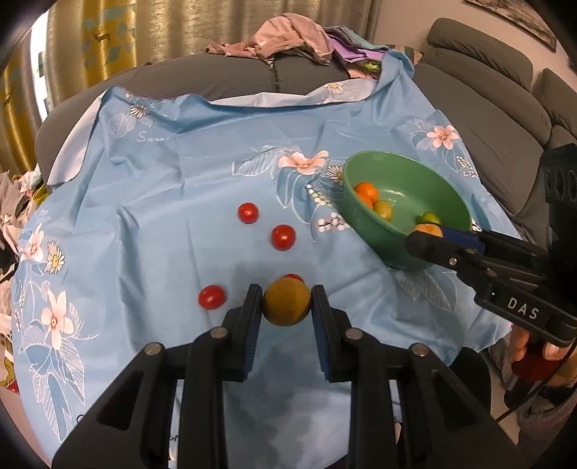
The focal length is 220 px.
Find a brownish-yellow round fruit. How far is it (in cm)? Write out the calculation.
Location: (287, 297)
Opposite edges: (285, 326), (287, 277)
Size in the image = sqrt((287 - 285)**2 + (326 - 277)**2) = 49 px
True size ~ 2.5 cm
Distance from the camera = focal length * true size / size in the image = 220 * 2.5 / 49 = 11.2 cm
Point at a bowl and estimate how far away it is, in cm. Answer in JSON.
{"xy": [413, 188], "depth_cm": 34.3}
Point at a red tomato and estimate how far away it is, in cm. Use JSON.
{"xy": [211, 297], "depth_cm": 20.9}
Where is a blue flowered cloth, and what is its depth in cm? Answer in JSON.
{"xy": [139, 225], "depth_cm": 27.7}
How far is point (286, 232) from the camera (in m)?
0.27
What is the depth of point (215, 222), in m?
0.29
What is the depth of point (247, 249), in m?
0.27
